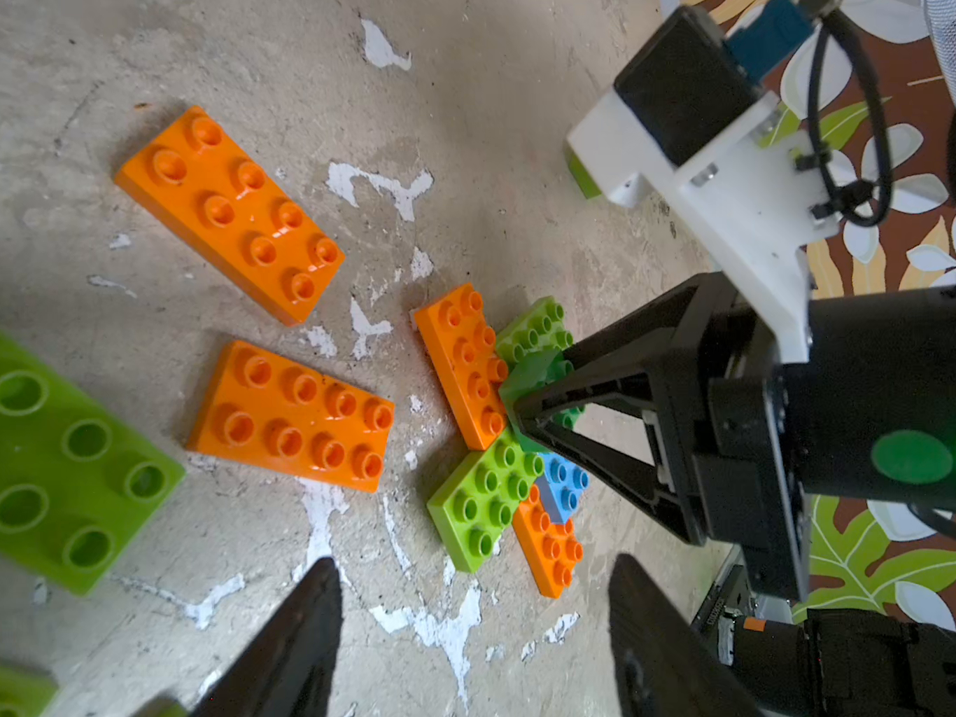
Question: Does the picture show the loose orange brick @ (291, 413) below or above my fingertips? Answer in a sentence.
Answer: The loose orange brick @ (291, 413) appears above the fingertips in the picture.

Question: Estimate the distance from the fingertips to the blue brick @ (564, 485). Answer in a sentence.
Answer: The blue brick @ (564, 485) sits 6.4 inches from the gripper's fingertips.

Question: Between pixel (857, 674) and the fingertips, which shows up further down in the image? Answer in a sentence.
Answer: In the image, pixel (857, 674) appears further down.

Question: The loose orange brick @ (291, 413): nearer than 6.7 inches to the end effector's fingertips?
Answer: yes

